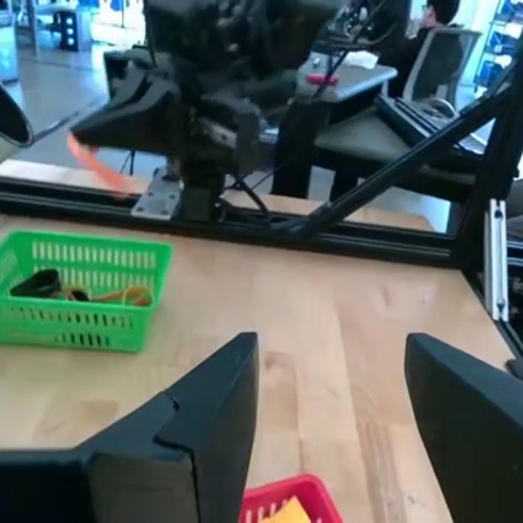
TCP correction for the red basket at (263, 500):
1 inch to the left / 6 inches down.
